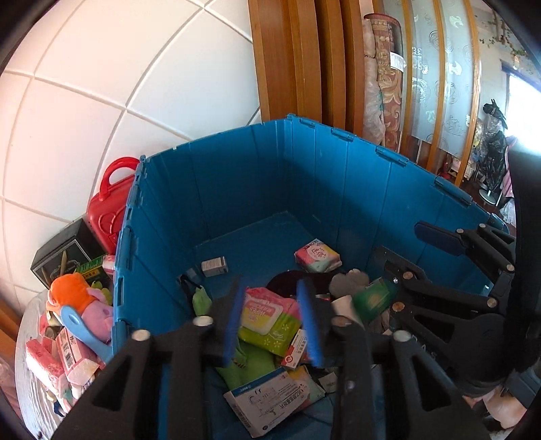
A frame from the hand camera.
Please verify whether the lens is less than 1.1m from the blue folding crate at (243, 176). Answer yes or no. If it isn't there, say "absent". Yes
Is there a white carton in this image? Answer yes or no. Yes
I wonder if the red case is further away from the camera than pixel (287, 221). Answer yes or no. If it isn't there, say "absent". No
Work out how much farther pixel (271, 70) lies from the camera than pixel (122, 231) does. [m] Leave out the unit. 0.330
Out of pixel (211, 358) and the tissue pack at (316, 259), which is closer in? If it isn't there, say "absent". pixel (211, 358)
